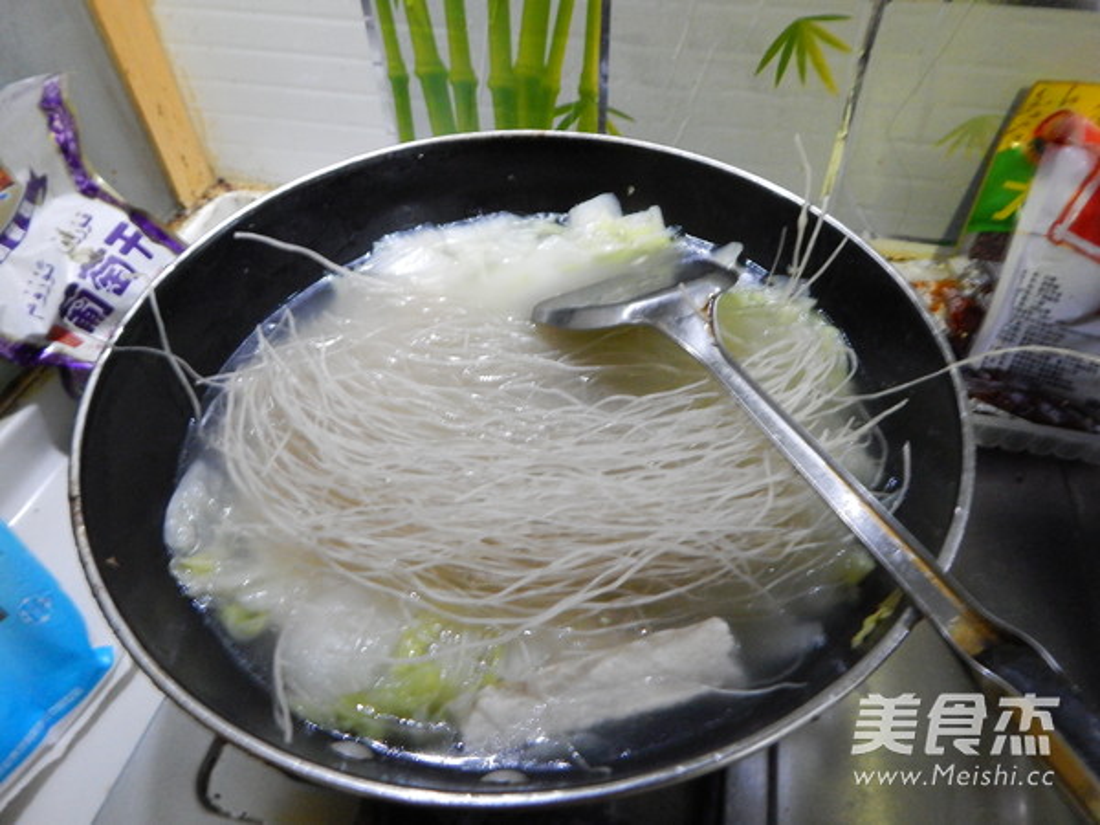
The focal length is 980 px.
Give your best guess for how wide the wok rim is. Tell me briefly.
About 269 millimetres across.
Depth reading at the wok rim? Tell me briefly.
About 301 millimetres from the camera.
